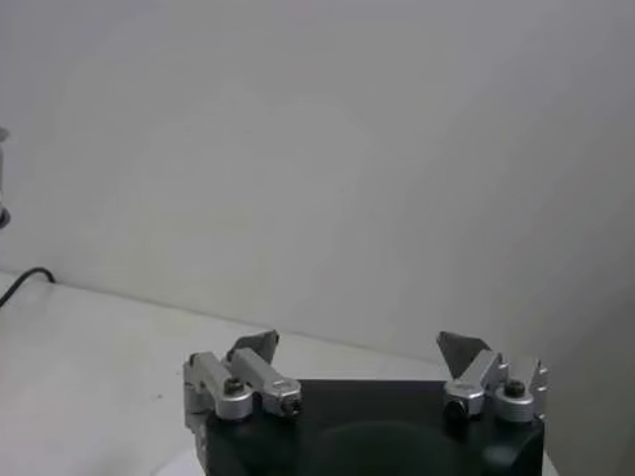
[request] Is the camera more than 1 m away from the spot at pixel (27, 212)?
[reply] nope
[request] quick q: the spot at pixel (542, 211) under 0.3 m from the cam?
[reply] nope
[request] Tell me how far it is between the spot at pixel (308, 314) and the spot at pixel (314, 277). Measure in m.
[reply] 0.053 m
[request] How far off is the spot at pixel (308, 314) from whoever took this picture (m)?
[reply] 0.567 m
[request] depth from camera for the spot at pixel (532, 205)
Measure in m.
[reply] 0.489 m
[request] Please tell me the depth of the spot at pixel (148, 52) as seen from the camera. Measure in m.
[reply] 0.558 m
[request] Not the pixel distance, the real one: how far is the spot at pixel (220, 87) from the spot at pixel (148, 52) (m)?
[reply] 0.109 m
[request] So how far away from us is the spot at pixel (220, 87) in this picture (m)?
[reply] 0.544 m
